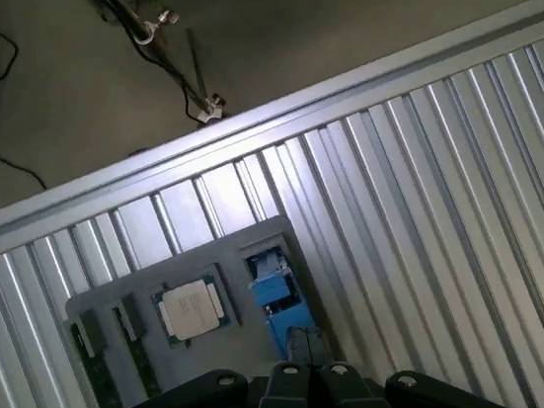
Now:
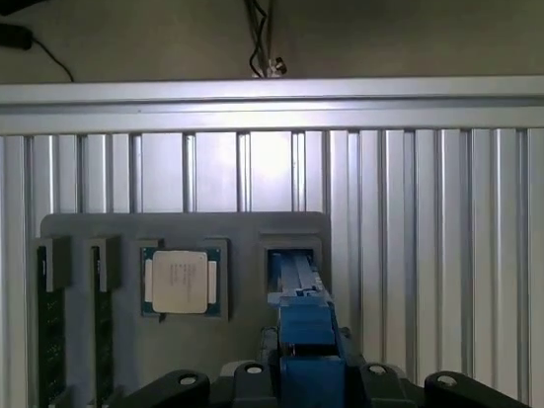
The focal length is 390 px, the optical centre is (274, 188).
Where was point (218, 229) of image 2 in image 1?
[205, 258]
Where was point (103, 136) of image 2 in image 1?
[88, 222]
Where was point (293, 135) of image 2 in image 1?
[236, 164]
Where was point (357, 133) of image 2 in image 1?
[283, 144]
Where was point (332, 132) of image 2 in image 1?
[263, 151]
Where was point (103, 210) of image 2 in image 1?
[110, 279]
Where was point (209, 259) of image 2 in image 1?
[207, 283]
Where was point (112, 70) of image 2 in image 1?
[72, 157]
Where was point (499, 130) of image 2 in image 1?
[389, 101]
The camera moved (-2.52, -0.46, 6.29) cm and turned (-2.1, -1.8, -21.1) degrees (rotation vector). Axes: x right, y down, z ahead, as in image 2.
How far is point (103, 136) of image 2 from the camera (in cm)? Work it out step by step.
Match in image 1: (88, 222)
Lens distortion: small
With the camera's turn undone = (88, 222) rotated by (2.1, 1.8, 21.1) degrees = (105, 142)
Shift in y = 142 - 136 = 6 px, too small to triangulate
Depth ≈ 28.1 cm
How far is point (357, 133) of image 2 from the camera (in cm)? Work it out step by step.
Match in image 1: (283, 144)
Lens distortion: small
With the camera's turn undone = (283, 144) rotated by (2.1, 1.8, 21.1) degrees = (313, 138)
Shift in x = 313 - 357 = -44 px
Pixels from centre = 313 - 274 = 39 px
Depth = (focal length * move right - pixels from centre * move ahead) / shift = (390 * (-2.52) - 39 * 6.29) / (-44) = (-982.8 - 245.31) / (-44) = -1228.11 / (-44) = 27.9 cm
